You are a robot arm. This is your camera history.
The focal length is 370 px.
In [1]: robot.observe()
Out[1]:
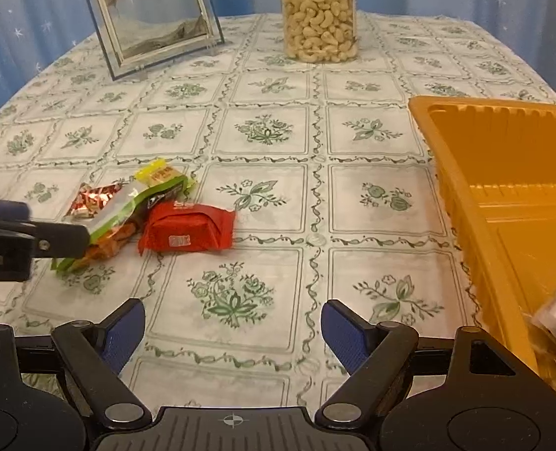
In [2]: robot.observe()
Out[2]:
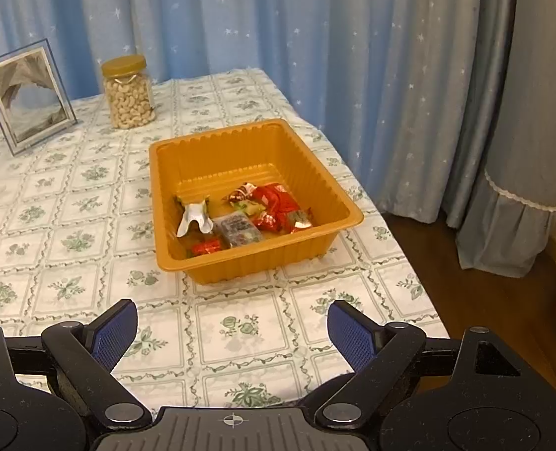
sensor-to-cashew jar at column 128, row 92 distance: 655 millimeters
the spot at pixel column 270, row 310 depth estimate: 371 millimeters
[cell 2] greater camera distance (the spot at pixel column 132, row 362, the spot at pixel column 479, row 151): the spot at pixel column 479, row 151
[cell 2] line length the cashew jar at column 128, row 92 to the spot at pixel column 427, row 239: 1309 millimeters
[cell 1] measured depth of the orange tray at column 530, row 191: 254 millimeters
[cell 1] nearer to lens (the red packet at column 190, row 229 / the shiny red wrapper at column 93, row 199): the red packet
